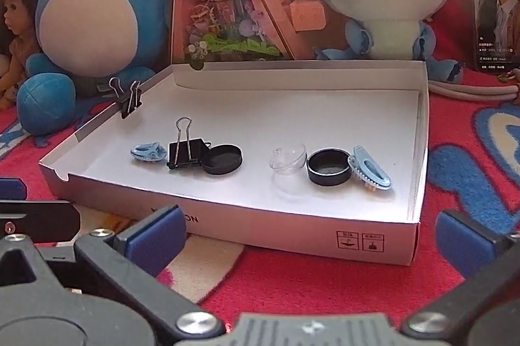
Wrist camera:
Would the small blue clip seen at <365, 167> have to move leftward in the image to sit directly above or below the black binder clip seen at <128, 99>? Return JSON.

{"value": "yes"}

Which side of the small blue clip seen at <365, 167>, right or left in the camera view, faces away from the black binder clip seen at <128, 99>? Return JSON.

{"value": "right"}

